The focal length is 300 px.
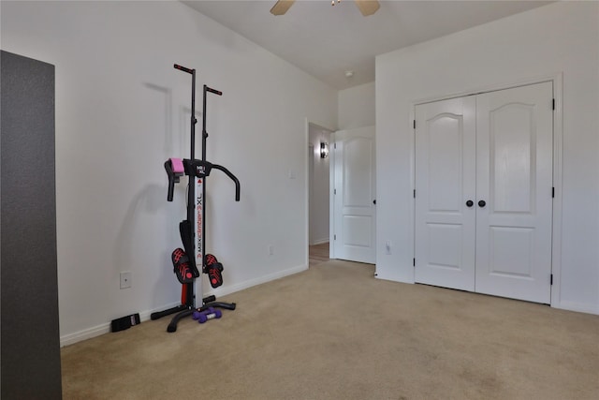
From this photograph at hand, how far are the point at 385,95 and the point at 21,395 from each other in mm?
3768

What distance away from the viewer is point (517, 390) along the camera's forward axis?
1482 mm

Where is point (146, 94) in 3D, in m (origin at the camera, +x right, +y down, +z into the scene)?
(-1.21, -0.84, 2.37)

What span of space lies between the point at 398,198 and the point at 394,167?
0.37 metres

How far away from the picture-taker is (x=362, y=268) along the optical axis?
4141mm

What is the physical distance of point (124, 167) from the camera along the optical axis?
2.23 m

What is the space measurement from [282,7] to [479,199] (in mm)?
2560

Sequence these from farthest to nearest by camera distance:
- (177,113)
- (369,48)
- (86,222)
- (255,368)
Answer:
1. (369,48)
2. (177,113)
3. (86,222)
4. (255,368)

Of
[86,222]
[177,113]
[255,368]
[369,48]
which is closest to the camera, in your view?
[255,368]

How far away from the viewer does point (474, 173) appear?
10.0 feet

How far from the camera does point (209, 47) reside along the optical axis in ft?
9.35

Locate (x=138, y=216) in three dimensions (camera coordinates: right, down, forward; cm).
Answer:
(-125, 13, 231)

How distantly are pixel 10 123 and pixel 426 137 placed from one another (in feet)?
11.1

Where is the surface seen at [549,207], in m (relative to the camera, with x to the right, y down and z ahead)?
(2.25, 0.07, 2.70)

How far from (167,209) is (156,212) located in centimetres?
9

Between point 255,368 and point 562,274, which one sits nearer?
point 255,368

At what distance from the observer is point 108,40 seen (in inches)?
85.0

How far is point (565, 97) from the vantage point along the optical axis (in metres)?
2.63

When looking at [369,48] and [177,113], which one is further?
[369,48]

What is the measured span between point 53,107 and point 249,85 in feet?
8.16

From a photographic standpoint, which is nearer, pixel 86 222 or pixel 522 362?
pixel 522 362

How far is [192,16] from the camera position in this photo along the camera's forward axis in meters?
2.69

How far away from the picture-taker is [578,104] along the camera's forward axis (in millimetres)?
2576
